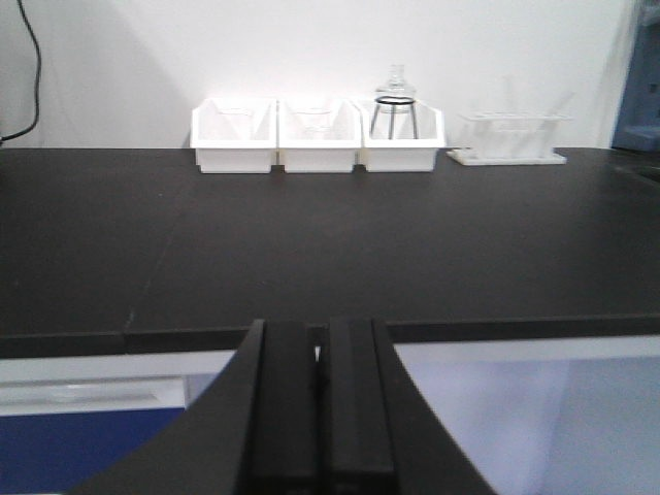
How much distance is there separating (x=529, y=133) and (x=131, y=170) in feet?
2.573

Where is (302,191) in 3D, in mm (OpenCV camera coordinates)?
(-26, -54, 846)

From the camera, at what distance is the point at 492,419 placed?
1.072m

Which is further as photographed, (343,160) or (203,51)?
(203,51)

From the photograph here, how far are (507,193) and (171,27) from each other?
718 millimetres

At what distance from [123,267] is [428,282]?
0.336 meters

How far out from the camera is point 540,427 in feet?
3.594

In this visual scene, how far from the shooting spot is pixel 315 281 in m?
0.549

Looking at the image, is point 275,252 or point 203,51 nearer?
point 275,252

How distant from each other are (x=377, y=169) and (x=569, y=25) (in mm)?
554

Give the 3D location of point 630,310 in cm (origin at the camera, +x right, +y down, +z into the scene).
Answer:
(30.6, 8.6, 50.5)

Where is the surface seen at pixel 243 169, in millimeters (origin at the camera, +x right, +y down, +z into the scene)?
(-137, -100, 941)

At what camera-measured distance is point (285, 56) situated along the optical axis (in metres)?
1.070

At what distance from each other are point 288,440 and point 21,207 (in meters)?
0.780

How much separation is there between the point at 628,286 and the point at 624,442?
443 mm

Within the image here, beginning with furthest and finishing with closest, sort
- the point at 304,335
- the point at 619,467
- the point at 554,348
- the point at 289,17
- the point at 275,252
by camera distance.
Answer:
the point at 289,17, the point at 619,467, the point at 275,252, the point at 554,348, the point at 304,335

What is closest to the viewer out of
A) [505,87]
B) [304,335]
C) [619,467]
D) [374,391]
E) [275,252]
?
[374,391]

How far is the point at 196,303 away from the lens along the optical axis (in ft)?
1.647

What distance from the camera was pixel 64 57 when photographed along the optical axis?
3.359 feet

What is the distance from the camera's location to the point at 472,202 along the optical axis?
81.1 cm

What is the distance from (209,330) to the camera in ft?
1.507

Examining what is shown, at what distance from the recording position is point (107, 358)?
0.463 meters
